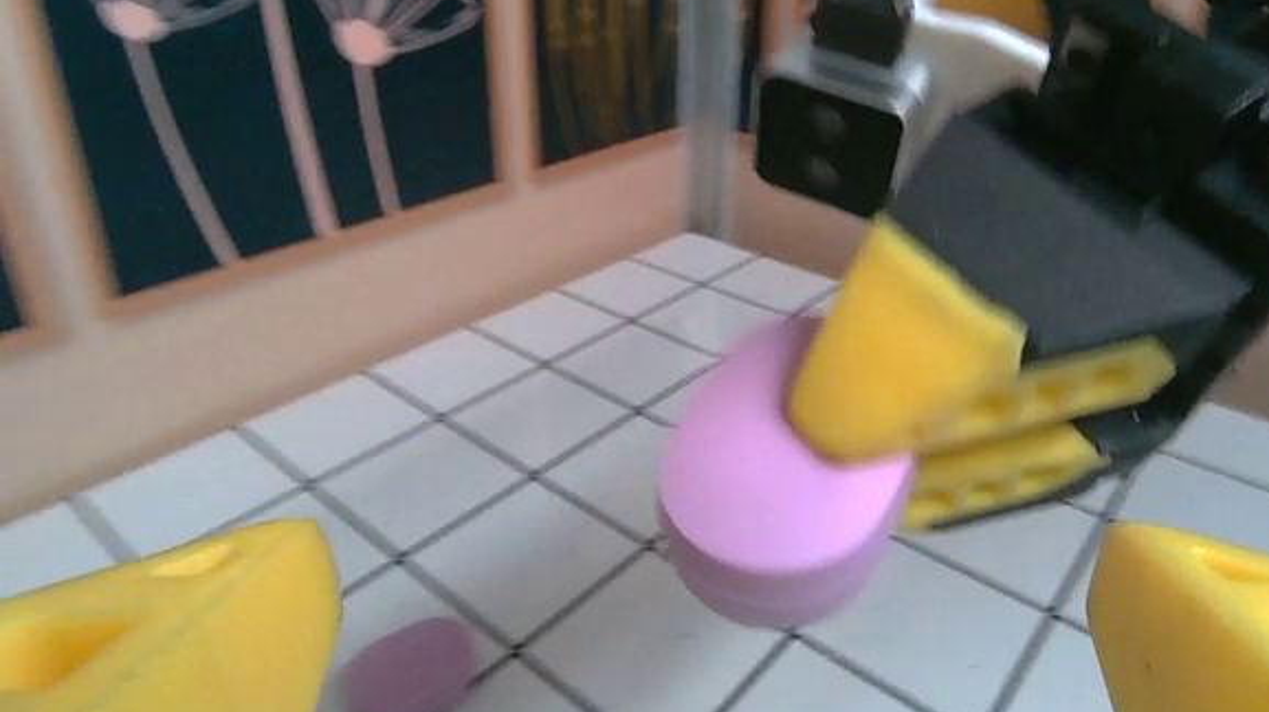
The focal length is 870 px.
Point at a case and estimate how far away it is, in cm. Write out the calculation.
Position in the image: (781, 477)
Opposite edges: (704, 382), (851, 598)
Apparent size = sqrt((851 - 704)^2 + (598 - 382)^2) = 261 px
Actual size: about 4.6 cm
Depth = focal length * actual size / apparent size = 870 * 4.6 / 261 = 15.3 cm
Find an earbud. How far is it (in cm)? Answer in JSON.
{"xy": [407, 675], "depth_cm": 40.4}
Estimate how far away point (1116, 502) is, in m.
0.547
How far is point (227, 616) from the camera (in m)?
0.073
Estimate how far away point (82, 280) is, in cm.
51.7
